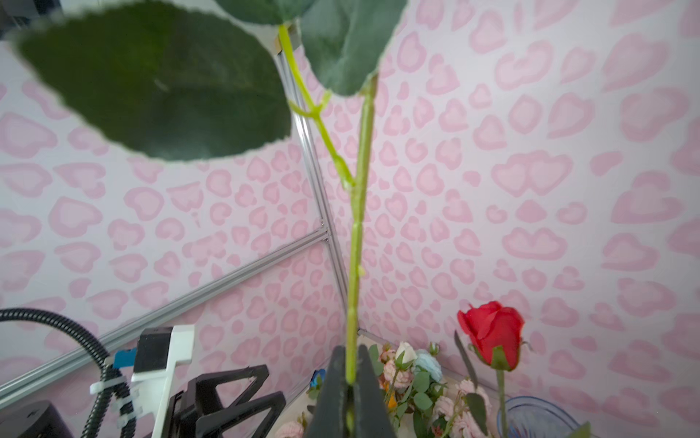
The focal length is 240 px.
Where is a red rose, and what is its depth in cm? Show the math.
Position in the image: (492, 324)
Opposite edges: (475, 347), (520, 316)
Apparent size = sqrt((520 - 475)^2 + (347 - 316)^2) = 55 px
Actual size: about 5.2 cm
Depth = focal length * actual size / apparent size = 240 * 5.2 / 55 = 22.7 cm
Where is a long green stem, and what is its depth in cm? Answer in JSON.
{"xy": [353, 294], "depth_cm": 7.6}
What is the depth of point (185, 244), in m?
0.617
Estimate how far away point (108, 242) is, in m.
0.525
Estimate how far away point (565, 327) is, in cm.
47.7
